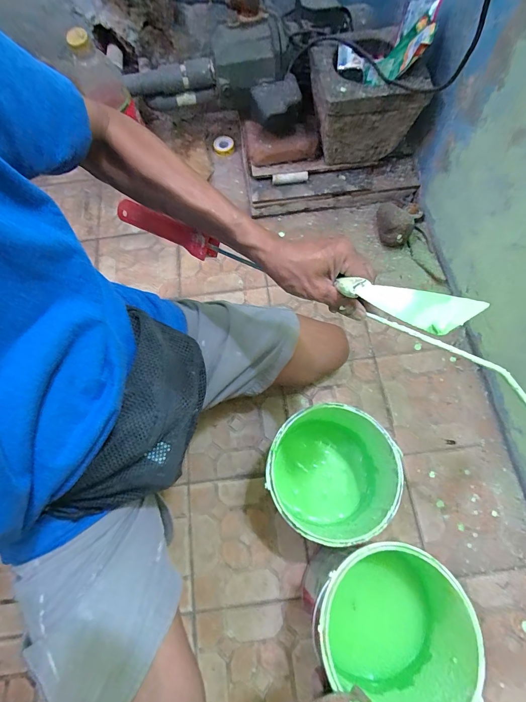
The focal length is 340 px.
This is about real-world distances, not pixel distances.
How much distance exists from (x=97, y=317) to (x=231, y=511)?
45.6cm

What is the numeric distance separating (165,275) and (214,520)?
21.49 inches

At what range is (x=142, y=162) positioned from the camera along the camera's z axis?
33.5cm

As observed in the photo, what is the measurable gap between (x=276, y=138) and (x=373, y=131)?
215mm

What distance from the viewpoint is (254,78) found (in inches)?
29.19

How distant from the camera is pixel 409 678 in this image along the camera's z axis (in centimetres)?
45.5

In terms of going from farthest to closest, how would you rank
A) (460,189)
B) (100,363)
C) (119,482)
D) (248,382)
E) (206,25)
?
(206,25) → (460,189) → (248,382) → (119,482) → (100,363)

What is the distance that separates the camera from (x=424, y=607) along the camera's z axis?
0.491m

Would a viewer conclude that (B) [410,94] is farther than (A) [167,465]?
Yes

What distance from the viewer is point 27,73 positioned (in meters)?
0.248

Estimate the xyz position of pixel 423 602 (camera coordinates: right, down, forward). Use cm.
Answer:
(23.4, 36.6, 49.4)

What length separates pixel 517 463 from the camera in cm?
61.1

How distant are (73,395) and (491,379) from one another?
0.705 metres

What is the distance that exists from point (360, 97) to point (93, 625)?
89.0cm

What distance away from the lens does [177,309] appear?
0.500m

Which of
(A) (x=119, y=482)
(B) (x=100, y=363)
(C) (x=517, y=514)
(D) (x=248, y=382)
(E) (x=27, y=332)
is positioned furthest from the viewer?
(C) (x=517, y=514)

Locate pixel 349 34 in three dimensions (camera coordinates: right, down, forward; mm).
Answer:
(186, -683, 730)

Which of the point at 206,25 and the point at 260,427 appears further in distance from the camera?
the point at 206,25

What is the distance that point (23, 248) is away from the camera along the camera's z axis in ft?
0.802

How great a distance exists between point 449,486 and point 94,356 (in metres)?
0.630

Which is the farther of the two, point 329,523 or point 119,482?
point 329,523

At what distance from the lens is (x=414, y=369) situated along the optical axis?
27.55 inches

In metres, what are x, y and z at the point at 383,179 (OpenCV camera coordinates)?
(0.297, -0.420, 0.828)
